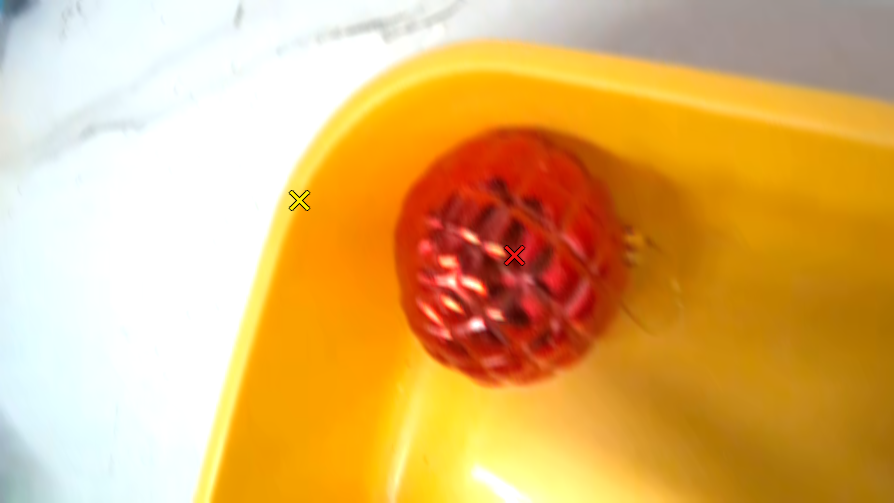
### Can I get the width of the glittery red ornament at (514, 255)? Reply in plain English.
Just about 2.2 in.

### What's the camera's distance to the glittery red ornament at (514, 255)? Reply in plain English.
About 5.2 in from the camera.

